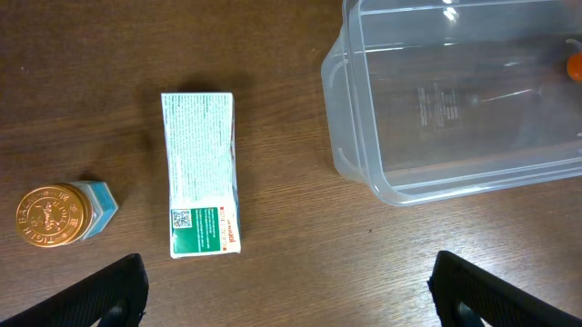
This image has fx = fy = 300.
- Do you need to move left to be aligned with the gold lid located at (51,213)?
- Yes
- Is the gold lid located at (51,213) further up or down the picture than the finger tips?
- Up
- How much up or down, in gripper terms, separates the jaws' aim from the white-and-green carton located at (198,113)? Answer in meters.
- Up by 0.012 metres
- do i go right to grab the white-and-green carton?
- No
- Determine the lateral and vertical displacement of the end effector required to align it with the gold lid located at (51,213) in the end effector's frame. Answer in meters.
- Left by 0.146 metres, down by 0.033 metres
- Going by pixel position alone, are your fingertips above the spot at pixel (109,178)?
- No
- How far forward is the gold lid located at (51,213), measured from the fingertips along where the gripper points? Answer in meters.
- Approximately 0.076 metres
